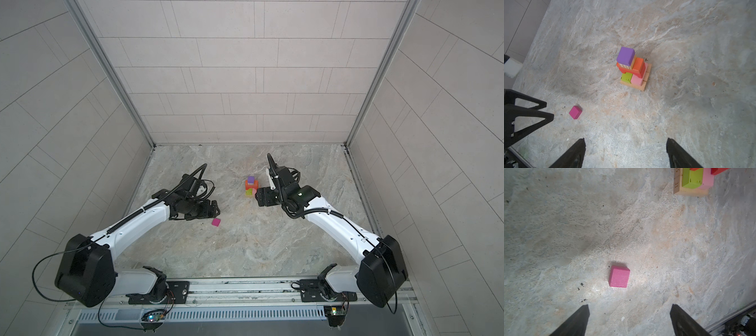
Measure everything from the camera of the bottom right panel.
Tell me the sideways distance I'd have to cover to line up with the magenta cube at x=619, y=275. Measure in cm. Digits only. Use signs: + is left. 1.6
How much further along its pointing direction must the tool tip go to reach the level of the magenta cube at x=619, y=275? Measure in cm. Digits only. 6.9
